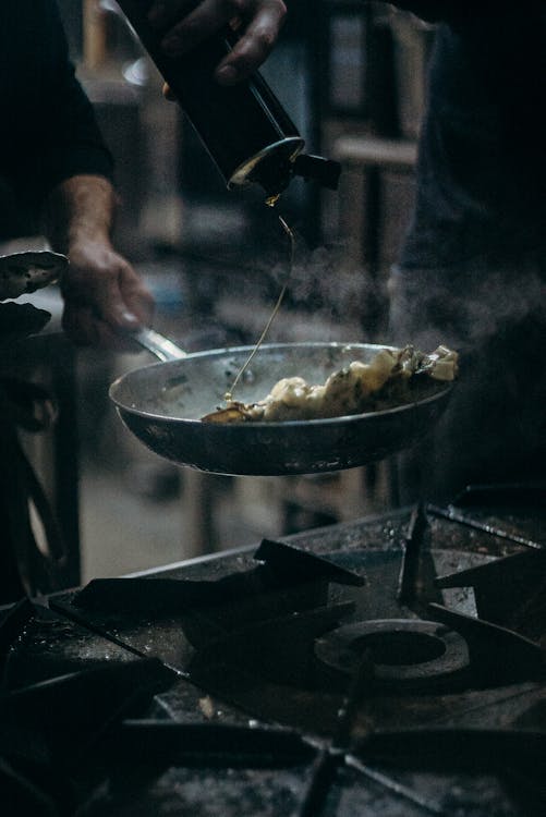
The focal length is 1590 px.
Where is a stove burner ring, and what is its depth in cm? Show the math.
Location: (396, 649)
Edges: (315, 645), (468, 654)
Span in pixels = √((468 - 315)² + (654 - 645)²) = 153 px
True span ≈ 11.2 cm
Depth = focal length × true span / span in pixels = 1590 × 11.2 / 153 = 116.4 cm
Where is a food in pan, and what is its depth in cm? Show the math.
Location: (348, 389)
Edges: (204, 422), (457, 363)
Span in pixels = √((457 - 204)² + (422 - 363)²) = 260 px
True span ≈ 20.6 cm
Depth = focal length × true span / span in pixels = 1590 × 20.6 / 260 = 126.0 cm
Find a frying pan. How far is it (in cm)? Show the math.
Location: (259, 444)
Edges: (112, 399), (433, 422)
Span in pixels = √((433 - 112)² + (422 - 399)²) = 322 px
True span ≈ 24.4 cm
Depth = focal length × true span / span in pixels = 1590 × 24.4 / 322 = 120.5 cm
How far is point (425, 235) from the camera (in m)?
1.758
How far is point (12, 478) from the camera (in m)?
1.495
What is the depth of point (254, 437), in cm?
117.4
